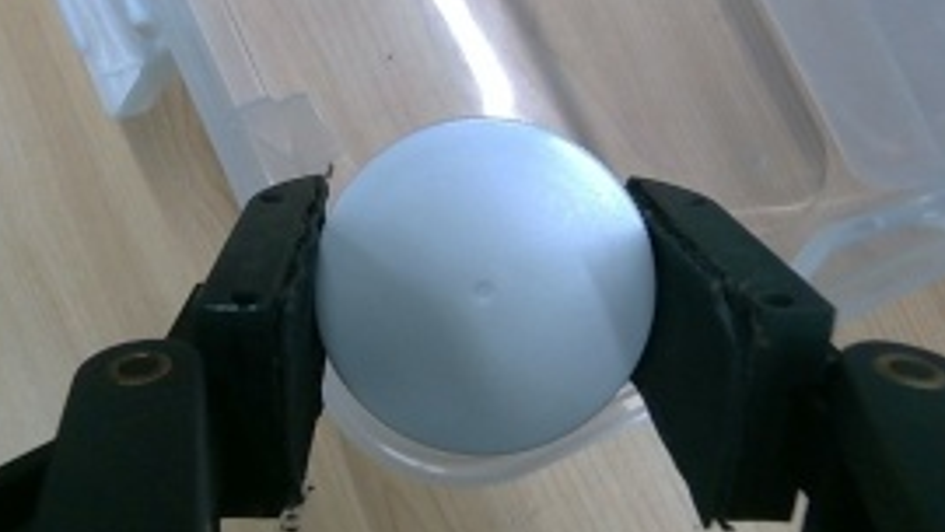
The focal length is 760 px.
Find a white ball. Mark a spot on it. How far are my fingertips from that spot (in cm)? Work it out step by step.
Where the fingertips would meet: at (468, 232), depth ≈ 11.2 cm
White ball: at (484, 264), depth ≈ 8.3 cm
Forward = object depth - fingertip depth = 8.3 - 11.2 = -2.9 cm
Right of the fingertips ≈ 0.0 cm
Down from the fingertips ≈ 0.2 cm
Total distance = sqrt(forward^2 + right^2 + down^2) = sqrt((-2.9)^2 + 0.0^2 + 0.2^2) = 2.9 cm
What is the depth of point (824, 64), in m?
0.274
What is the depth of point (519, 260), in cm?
8.3
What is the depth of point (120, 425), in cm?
6.2
